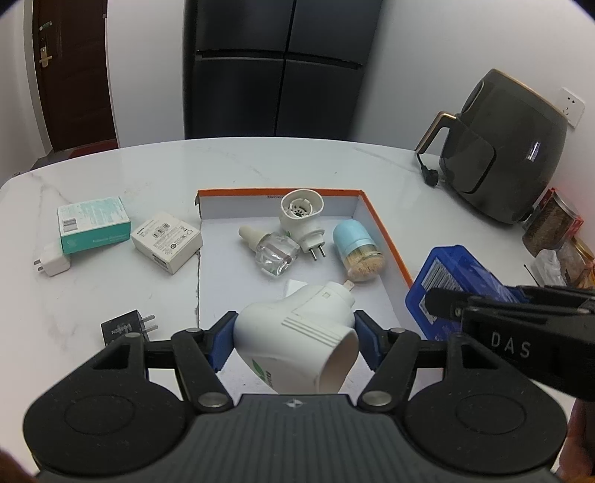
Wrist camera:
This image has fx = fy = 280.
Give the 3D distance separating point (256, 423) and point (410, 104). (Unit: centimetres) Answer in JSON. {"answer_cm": 121.9}
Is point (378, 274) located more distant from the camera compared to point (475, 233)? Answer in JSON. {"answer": false}
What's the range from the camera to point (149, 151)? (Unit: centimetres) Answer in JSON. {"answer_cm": 46.8}
